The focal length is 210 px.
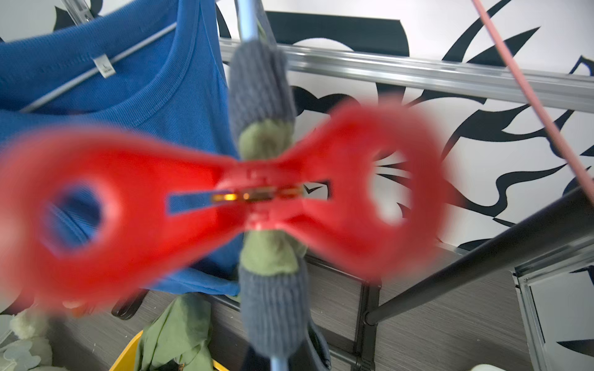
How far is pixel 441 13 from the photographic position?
11.13 inches

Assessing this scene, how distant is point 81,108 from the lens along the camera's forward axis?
181 mm

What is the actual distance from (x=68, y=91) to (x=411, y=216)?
0.257 metres

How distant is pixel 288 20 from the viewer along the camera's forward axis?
36.1 centimetres

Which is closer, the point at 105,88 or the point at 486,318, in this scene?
the point at 105,88

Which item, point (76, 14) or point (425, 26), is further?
point (76, 14)

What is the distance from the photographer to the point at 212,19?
9.40 inches

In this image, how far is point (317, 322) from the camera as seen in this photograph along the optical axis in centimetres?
48.0

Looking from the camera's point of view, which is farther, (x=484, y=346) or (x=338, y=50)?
(x=484, y=346)

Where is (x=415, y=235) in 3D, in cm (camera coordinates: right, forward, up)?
(3.7, 6.0, -1.3)

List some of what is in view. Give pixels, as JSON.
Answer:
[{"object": "red clothespin", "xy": [251, 192]}]

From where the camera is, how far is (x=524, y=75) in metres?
0.288

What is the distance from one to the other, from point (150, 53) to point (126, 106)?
0.191ft

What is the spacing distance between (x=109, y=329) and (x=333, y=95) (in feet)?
2.333

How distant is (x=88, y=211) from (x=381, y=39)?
44.1 cm

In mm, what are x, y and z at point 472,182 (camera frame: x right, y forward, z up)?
(386, 428, 9)

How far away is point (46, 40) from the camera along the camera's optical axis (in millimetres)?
148

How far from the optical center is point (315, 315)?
1.598 ft
